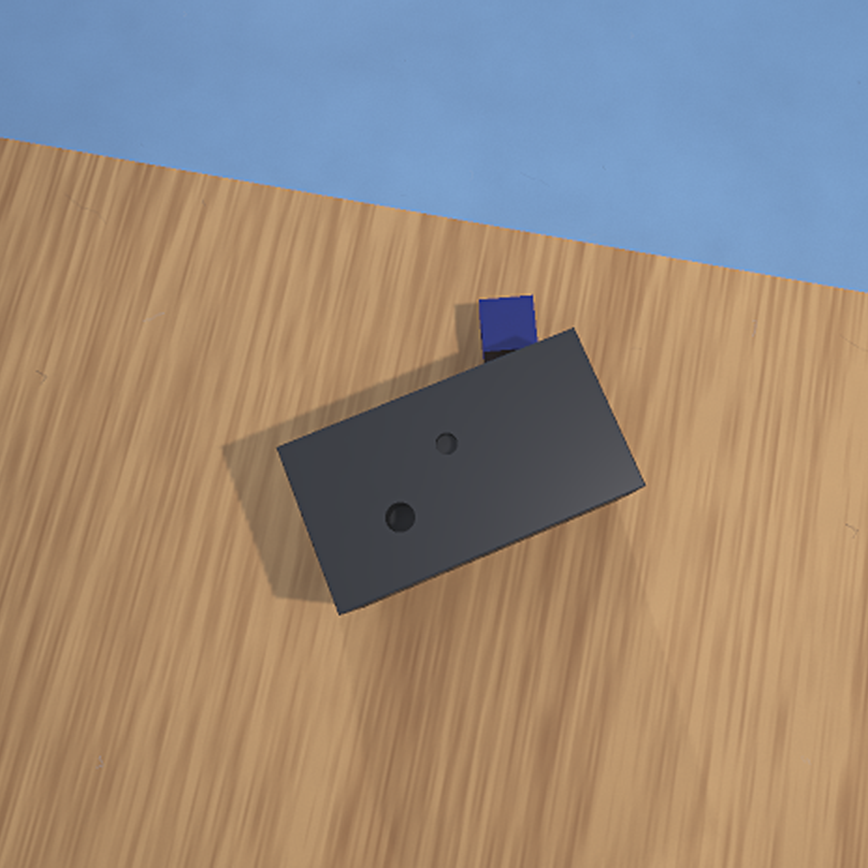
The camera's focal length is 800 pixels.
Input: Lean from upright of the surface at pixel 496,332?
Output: ~90°
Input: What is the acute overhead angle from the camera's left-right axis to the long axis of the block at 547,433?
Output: ~22°
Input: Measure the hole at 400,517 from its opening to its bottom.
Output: ~1.3cm
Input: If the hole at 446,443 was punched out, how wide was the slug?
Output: ~0.7cm
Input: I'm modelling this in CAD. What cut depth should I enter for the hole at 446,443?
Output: ~0.4cm
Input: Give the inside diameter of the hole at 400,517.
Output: ~0.9cm
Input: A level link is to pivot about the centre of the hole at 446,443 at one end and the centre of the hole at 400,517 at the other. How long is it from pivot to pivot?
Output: ~2.6cm
